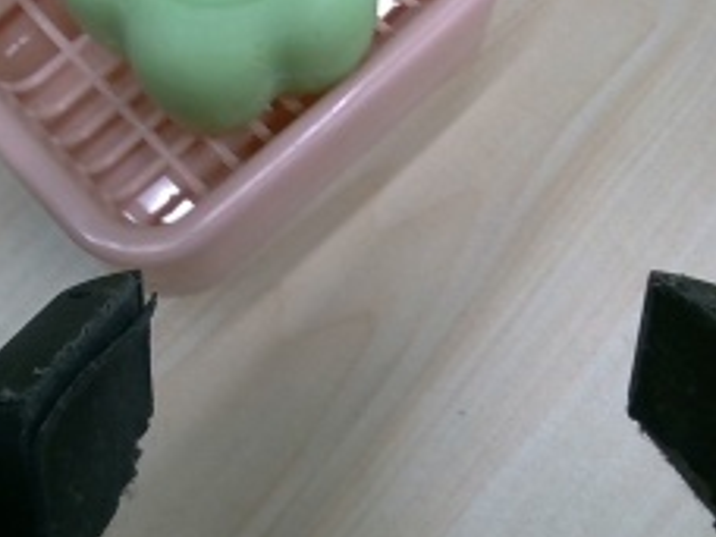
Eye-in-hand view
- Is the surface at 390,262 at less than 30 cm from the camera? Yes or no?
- yes
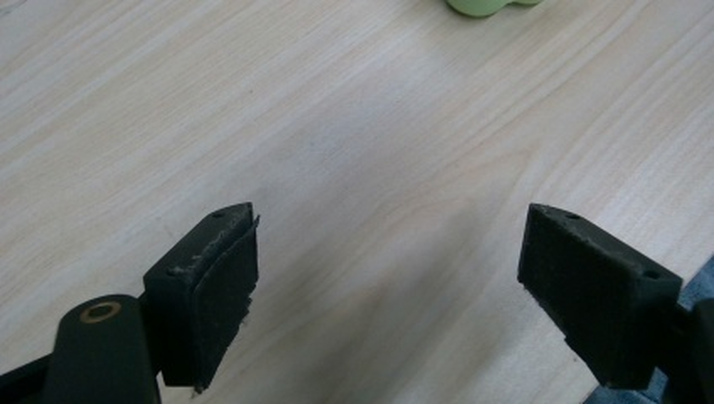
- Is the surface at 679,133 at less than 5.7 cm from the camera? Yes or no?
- no
